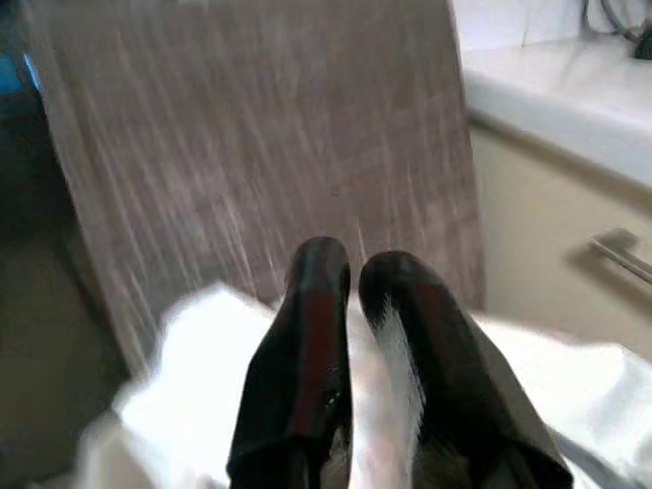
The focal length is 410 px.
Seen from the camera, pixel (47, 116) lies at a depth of 0.310 m.
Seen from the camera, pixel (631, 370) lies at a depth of 0.227 m.
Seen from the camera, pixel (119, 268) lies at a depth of 0.323 m.
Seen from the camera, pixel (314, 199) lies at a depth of 0.372 m.
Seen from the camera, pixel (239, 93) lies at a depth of 0.336 m.
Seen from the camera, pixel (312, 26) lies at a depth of 0.348 m.
